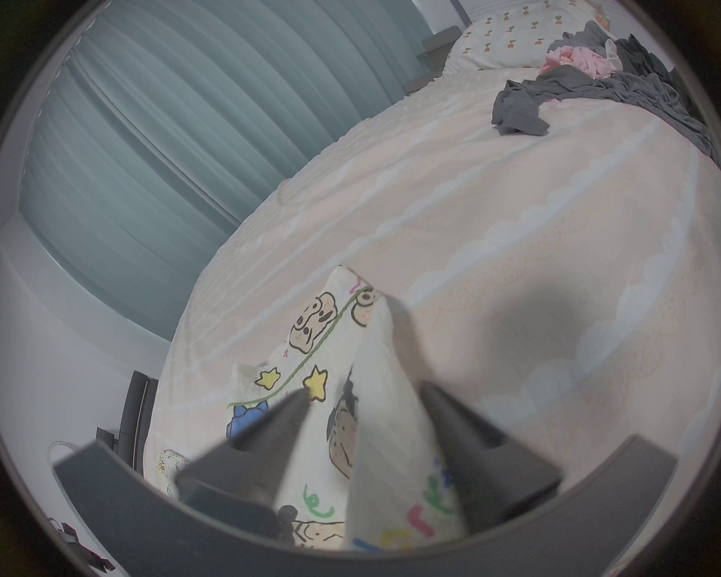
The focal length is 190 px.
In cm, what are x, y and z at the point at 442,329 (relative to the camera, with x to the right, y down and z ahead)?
(4.2, 2.0, 9.3)

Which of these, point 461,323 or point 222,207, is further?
point 222,207

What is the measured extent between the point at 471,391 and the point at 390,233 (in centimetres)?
12.6

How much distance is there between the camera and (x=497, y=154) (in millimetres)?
134

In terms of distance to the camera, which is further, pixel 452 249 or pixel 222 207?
pixel 222 207

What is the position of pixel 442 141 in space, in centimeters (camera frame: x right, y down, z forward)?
(10.3, -18.3, 19.5)

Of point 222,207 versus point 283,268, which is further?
point 222,207

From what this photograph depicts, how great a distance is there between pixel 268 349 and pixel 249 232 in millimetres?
559

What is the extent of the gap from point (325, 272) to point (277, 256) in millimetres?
142

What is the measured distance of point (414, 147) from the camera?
0.726 feet

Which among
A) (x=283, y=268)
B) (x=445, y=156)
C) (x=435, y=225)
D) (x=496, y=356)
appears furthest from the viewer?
(x=283, y=268)

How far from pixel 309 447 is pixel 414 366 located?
2.94 inches

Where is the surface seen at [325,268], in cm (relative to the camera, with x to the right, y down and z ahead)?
(-3.4, -2.0, 18.5)

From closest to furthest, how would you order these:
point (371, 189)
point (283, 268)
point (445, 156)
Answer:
point (445, 156), point (371, 189), point (283, 268)

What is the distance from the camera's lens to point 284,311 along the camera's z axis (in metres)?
0.188

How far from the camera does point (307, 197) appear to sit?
35.8cm

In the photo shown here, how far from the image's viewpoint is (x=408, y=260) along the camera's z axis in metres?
0.130

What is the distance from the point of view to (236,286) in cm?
33.8

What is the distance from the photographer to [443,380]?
0.261 feet

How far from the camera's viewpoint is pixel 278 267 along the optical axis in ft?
0.832

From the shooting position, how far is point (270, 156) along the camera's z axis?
2.956ft

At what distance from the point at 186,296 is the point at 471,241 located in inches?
76.30

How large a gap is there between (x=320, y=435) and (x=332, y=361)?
1.68 inches
